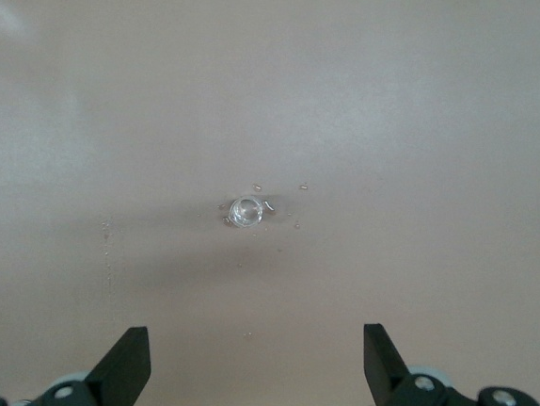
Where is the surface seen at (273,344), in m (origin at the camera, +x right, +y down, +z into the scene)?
(0.006, 0.258, 0.669)

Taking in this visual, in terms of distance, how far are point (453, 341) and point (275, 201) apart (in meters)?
0.417

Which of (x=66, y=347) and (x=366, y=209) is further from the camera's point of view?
(x=66, y=347)

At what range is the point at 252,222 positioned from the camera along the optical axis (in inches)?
25.22

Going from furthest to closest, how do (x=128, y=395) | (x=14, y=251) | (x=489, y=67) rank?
(x=14, y=251) > (x=489, y=67) > (x=128, y=395)

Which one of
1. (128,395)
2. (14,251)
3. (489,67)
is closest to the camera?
(128,395)

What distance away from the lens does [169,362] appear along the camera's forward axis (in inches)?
26.83

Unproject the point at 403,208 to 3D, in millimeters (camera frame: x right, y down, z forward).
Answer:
(232, 10, 627)

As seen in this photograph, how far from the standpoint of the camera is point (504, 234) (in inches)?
24.61

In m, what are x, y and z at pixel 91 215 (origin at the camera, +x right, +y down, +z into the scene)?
(-0.314, 0.021, 0.650)

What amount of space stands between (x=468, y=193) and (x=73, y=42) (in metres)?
0.720

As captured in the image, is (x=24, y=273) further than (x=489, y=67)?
Yes

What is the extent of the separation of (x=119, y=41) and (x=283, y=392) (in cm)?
68.5

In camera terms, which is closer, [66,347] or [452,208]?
[452,208]

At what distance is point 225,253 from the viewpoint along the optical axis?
65.0cm

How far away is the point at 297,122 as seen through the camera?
0.615m

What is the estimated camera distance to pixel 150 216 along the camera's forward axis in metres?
0.646

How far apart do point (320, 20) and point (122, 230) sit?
494 mm

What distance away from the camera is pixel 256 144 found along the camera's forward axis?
24.49 inches

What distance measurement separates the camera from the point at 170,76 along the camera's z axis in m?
0.613

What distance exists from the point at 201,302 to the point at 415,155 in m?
0.457

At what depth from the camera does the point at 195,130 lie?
62.3 centimetres

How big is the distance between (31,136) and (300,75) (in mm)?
474
